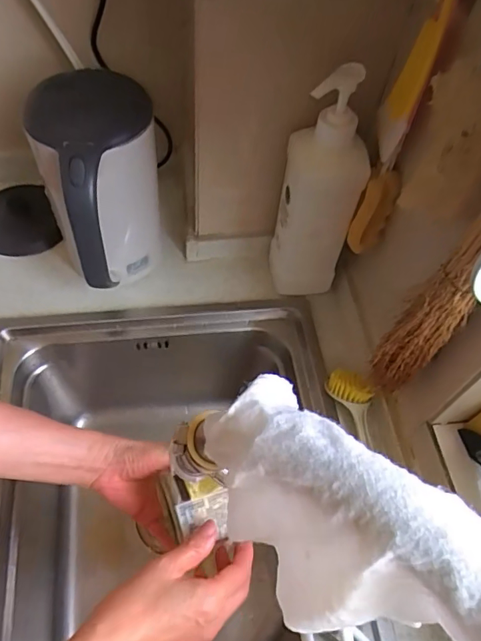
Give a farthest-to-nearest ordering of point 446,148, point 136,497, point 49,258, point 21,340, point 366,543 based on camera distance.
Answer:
point 49,258 → point 21,340 → point 136,497 → point 446,148 → point 366,543

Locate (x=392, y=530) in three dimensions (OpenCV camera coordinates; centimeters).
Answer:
(4.8, 6.7, 14.8)

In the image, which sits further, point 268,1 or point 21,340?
point 21,340

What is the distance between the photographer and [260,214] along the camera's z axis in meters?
0.68

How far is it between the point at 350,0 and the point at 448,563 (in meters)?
0.53

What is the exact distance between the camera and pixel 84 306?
645 millimetres

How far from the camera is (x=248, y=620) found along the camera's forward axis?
636 mm

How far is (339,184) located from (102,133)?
252mm

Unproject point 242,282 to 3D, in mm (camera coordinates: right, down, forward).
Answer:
(2, -51, 695)

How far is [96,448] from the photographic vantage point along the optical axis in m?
0.43

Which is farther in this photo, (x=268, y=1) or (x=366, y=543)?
(x=268, y=1)

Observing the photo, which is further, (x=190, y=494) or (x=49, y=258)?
(x=49, y=258)

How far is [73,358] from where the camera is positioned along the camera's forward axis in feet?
2.05

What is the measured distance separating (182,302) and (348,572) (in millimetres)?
535

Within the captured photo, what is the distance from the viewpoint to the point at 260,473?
0.598ft

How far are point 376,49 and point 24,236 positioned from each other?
498mm

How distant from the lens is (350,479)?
6.22 inches

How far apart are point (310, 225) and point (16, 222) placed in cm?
41.9

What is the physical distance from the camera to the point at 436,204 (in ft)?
1.38

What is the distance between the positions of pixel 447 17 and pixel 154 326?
437 mm

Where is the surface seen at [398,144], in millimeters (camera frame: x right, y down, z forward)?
(156, -172, 512)

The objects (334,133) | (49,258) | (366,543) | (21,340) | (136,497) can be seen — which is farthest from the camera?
(49,258)

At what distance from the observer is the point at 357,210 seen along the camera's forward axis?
22.10 inches
